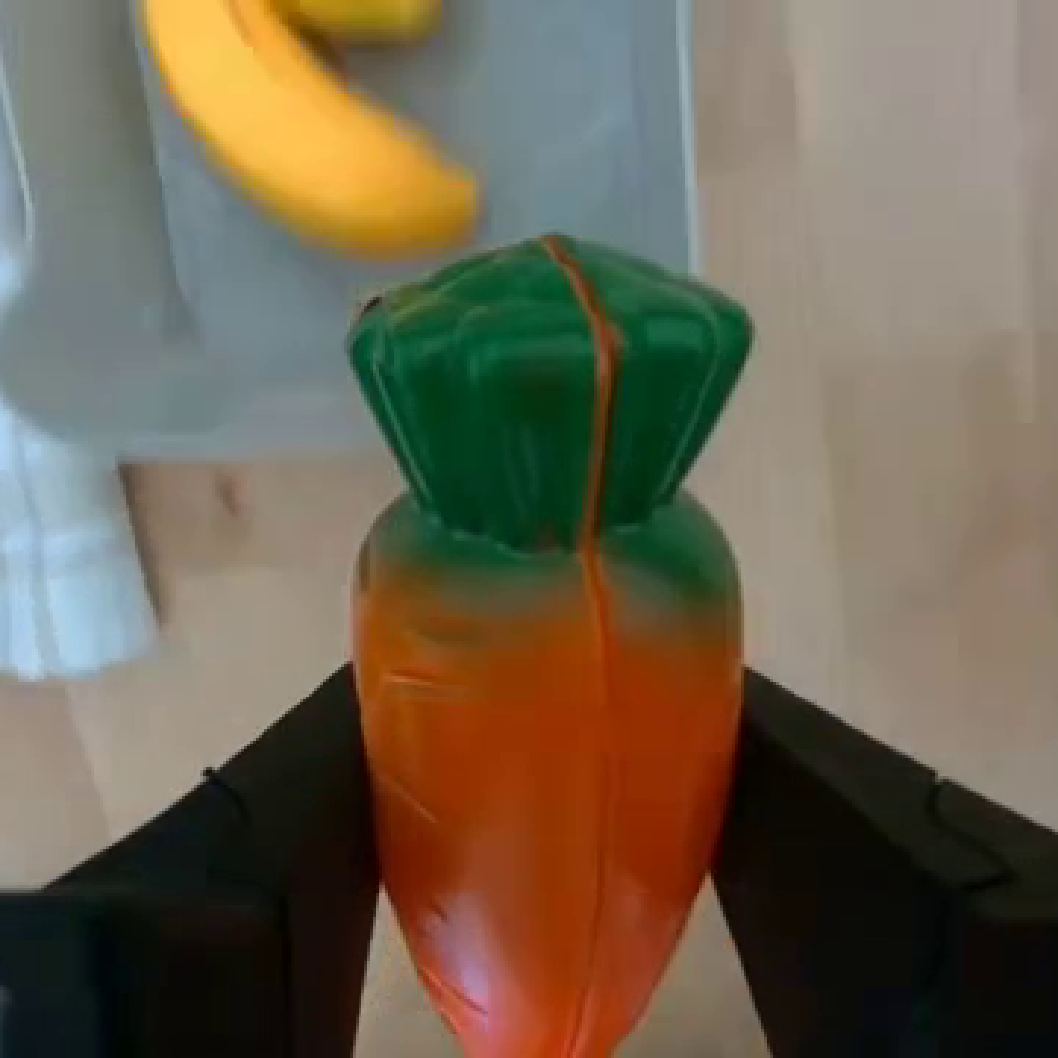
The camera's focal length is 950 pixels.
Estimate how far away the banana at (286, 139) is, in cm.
19.8
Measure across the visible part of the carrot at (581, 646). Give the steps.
Physical size ≈ 3.1 cm
Edge pixels: (354, 646), (739, 646)
Size in pixels = 739 - 354 = 385 px
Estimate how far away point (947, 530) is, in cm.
22.7
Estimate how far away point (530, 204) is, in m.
0.218
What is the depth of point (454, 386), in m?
0.068
